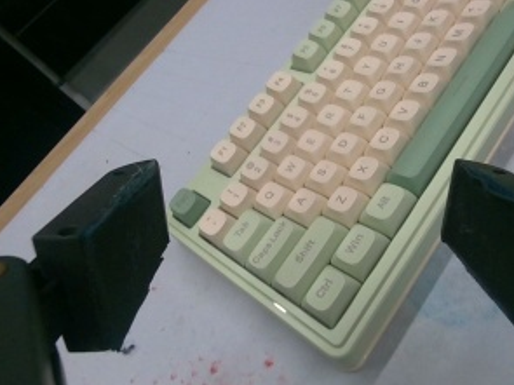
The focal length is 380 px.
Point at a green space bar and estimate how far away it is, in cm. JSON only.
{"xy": [415, 168], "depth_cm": 17.2}
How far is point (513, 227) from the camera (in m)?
0.079
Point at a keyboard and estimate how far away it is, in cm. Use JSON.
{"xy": [307, 208], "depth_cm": 18.5}
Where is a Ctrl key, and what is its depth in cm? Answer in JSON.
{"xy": [328, 298], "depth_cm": 15.8}
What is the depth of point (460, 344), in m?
0.153
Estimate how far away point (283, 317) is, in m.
0.170
